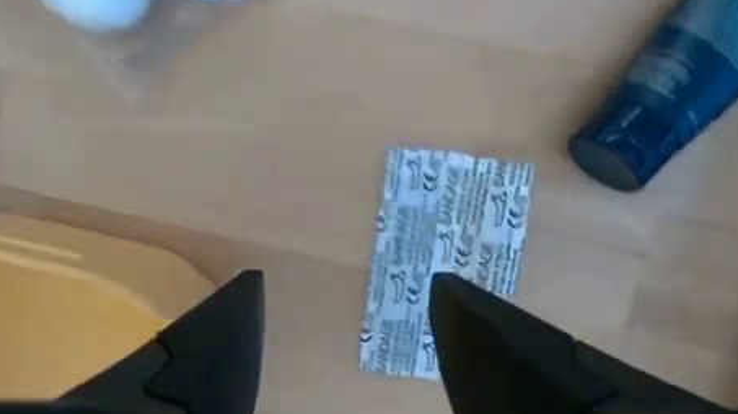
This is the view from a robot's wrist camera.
If the printed sachet located at x=447, y=256 slid a bit leftward in the camera's view, would the room between it and the gripper become smaller or larger? smaller
If the arm must grab whichever item is horizontally nearer the left edge of the image, which does it take, the dark tube or the printed sachet located at x=447, y=256? the printed sachet
If the gripper and the dark tube were listed in the camera's left-to-right order, would the dark tube come first? no
If the screen darkens row by row starting at the top, which of the printed sachet located at x=447, y=256 or the dark tube goes dark first? the dark tube
